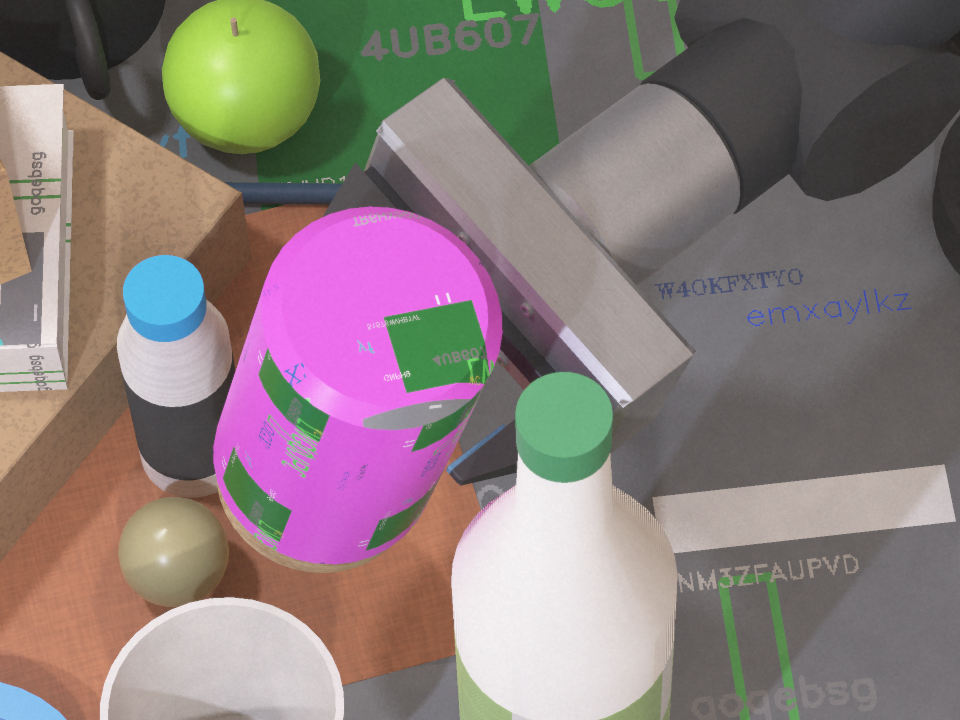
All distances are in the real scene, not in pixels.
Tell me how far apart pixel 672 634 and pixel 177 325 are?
0.231 metres

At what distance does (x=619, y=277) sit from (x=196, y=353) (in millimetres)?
181

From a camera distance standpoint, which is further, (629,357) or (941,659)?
(941,659)

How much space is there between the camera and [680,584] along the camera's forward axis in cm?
142.9

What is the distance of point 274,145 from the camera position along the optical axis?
59.47 inches

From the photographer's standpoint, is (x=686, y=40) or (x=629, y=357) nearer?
(x=629, y=357)

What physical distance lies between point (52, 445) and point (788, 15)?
1.097 ft

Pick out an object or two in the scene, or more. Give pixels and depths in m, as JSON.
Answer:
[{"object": "jar", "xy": [353, 386], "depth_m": 1.191}, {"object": "ball", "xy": [173, 551], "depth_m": 1.395}]

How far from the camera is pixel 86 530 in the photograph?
4.743 feet

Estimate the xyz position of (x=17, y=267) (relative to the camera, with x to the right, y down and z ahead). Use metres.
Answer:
(-0.177, -0.035, 1.396)

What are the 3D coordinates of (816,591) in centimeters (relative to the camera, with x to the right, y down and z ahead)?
(13.2, 9.0, 142.7)

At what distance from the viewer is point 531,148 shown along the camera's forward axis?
1.530m

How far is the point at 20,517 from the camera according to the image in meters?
1.434

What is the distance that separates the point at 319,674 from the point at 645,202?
21.4 cm

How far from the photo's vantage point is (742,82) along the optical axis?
1.320m

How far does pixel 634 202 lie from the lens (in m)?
1.294

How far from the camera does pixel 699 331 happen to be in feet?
4.871

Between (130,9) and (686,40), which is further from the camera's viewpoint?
(130,9)
